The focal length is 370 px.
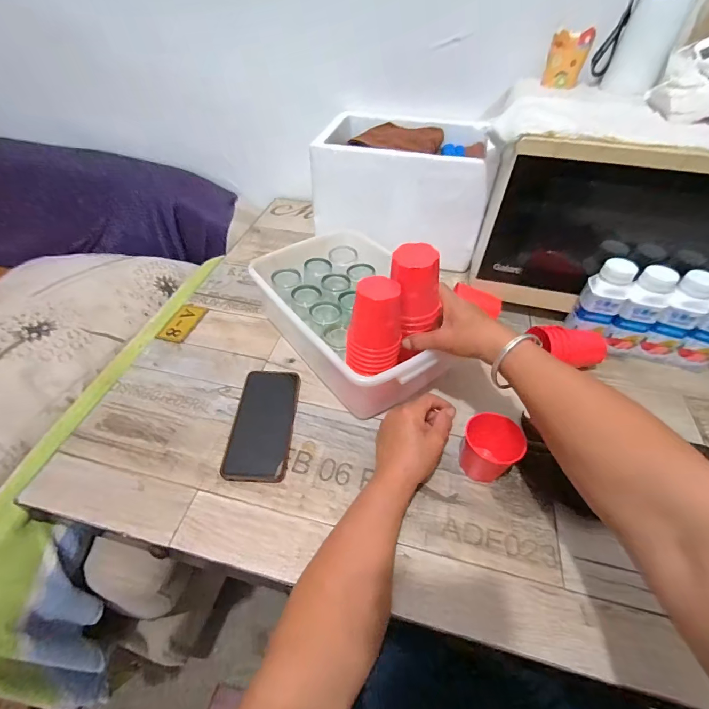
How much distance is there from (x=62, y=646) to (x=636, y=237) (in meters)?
0.95

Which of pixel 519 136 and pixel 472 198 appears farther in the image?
pixel 472 198

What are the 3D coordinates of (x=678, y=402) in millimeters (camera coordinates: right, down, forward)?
(455, 68, 534)

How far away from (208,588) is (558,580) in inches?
27.68

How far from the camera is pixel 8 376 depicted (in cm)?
51.8

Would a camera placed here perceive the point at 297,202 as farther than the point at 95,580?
Yes

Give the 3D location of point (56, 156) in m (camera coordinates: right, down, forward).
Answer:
(-0.763, -0.505, 0.927)

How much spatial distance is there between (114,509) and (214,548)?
5.06 inches

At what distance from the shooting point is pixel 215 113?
88.2 cm

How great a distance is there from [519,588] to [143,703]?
112.3 cm

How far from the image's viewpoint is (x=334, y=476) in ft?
1.44

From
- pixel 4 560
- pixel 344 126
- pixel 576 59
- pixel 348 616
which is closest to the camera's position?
pixel 348 616

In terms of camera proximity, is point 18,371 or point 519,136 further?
point 18,371

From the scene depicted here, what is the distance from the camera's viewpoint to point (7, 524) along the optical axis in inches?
16.18

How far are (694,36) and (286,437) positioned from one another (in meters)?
0.84

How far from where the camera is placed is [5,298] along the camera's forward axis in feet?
2.26

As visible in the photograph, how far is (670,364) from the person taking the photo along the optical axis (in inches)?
22.70

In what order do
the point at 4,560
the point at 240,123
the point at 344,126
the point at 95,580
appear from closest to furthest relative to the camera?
the point at 4,560 < the point at 95,580 < the point at 344,126 < the point at 240,123

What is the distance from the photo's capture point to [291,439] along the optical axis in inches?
18.63

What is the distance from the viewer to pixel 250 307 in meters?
0.65

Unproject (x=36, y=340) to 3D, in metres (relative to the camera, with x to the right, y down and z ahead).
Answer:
(-0.522, -0.022, 0.584)

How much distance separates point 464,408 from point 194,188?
83.4 centimetres

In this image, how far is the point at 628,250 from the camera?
1.838 feet
